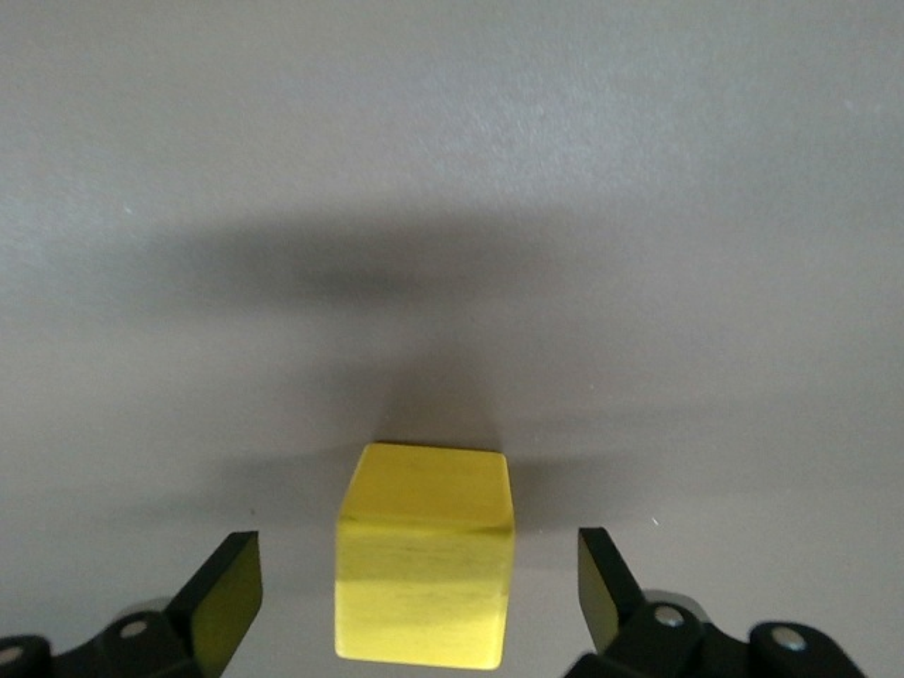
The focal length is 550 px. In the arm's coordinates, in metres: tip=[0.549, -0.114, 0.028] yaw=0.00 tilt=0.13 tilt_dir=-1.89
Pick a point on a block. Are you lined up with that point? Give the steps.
Block: at (425, 572)
Going straight down, the gripper lands at: (419, 540)
Gap right in the image ≈ 0.003 m
Gap up in the image ≈ -0.003 m
Image right, in the arm's axes = (cos(yaw), sin(yaw)) = (cos(0.00), sin(0.00)) = (1.000, 0.000)
Image up, in the arm's axes = (-sin(yaw), cos(yaw)) = (0.000, 1.000)
Move = gap right × image right + gap up × image up = 0.003 × (1.000, 0.000) + (-0.003) × (0.000, 1.000) = (0.003, -0.003) m
New position = tip + move = (0.549, -0.114) + (0.003, -0.003) = (0.552, -0.117) m
Length of the move = √(0.003² + (-0.003)²) = 0.004 m
Lined up (within 0.02 m)? 0.004 < 0.02, so yes
